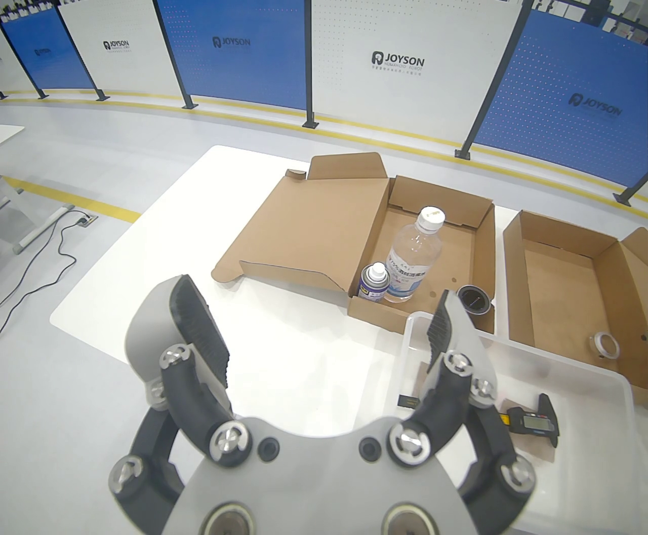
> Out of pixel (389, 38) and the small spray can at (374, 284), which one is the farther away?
Pixel (389, 38)
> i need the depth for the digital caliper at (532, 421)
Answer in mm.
About 314 mm
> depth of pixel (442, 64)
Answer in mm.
About 1704 mm
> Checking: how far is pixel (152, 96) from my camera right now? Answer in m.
About 2.788 m
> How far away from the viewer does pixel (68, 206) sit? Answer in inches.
About 66.7 in
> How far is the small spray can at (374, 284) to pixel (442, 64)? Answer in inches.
About 89.3 in
